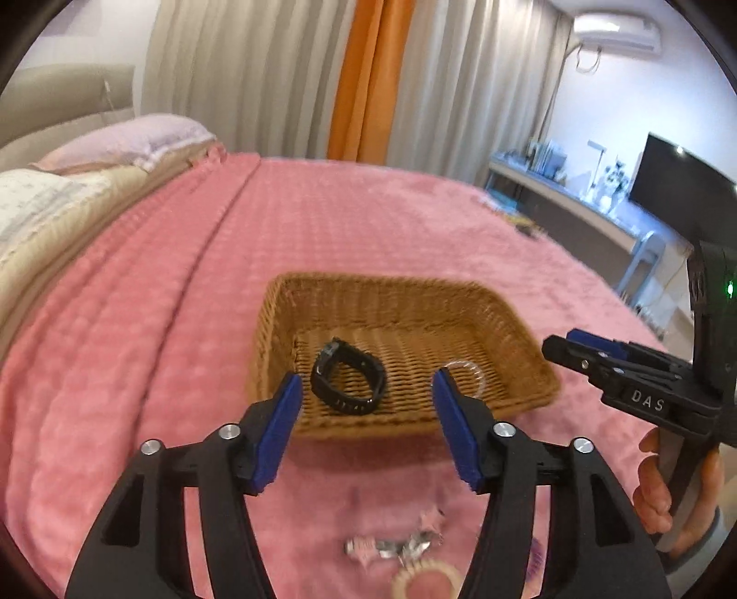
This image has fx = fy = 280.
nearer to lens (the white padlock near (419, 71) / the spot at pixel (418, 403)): can't see any white padlock
distance camera to the pink blanket near (184, 277): 33.6 cm
lens-to-spot at pixel (188, 303) distance: 31.2 cm
